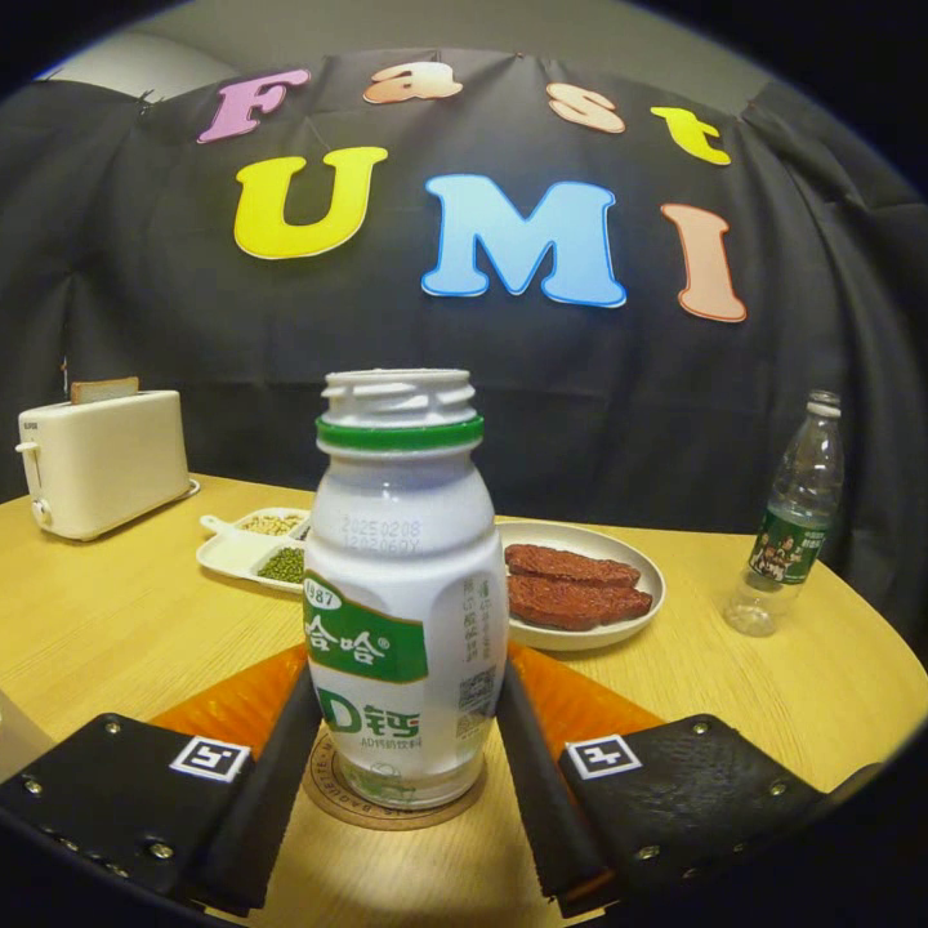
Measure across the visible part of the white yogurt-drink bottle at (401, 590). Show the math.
True size ≈ 4.7 cm
Edges: (305, 594), (506, 586)
Size in the image = √((506 − 305)² + (594 − 586)²) = 201 px
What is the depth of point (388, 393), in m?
0.083
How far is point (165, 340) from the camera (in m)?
0.856
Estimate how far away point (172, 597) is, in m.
0.316
